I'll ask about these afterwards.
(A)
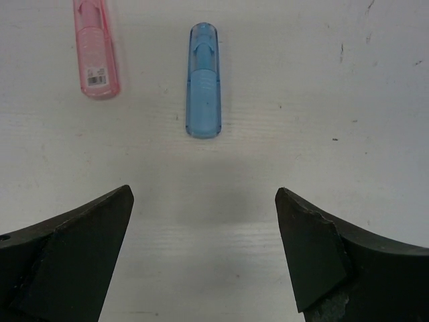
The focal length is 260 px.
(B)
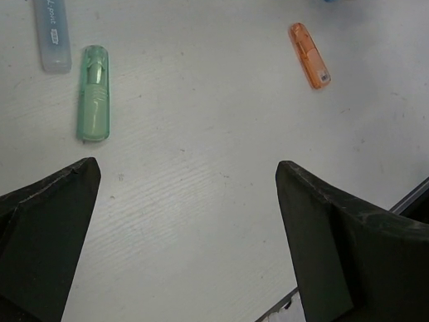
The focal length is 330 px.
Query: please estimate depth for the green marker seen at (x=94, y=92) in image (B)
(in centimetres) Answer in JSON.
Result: {"estimate_cm": 28.4}
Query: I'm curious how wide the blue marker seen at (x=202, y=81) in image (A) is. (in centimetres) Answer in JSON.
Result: {"estimate_cm": 2.5}
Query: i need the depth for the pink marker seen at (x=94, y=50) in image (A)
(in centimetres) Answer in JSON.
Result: {"estimate_cm": 19.0}
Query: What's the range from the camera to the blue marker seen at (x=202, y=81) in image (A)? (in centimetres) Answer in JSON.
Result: {"estimate_cm": 19.3}
